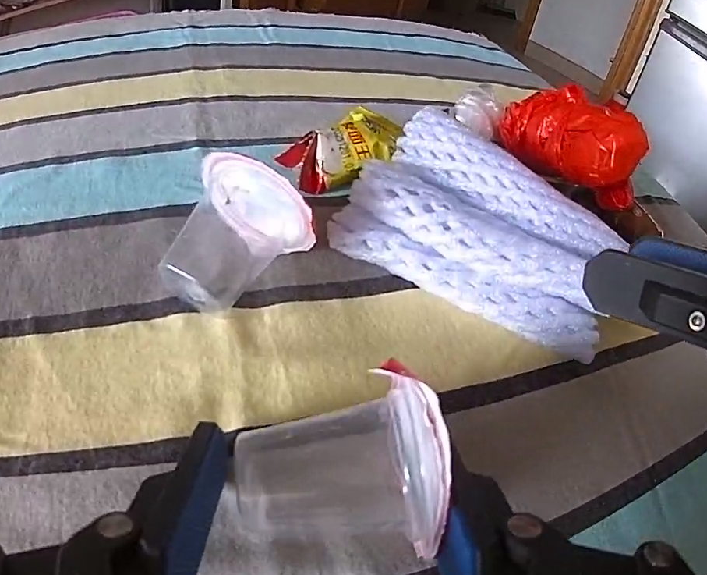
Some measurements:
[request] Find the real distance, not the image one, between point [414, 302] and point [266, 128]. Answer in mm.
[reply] 131 millimetres
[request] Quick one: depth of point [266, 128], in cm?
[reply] 24.2 centimetres
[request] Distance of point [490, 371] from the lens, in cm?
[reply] 15.9 centimetres
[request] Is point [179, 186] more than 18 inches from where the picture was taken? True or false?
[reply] false
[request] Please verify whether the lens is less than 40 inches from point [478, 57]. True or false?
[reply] true
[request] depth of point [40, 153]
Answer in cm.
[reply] 19.8 centimetres
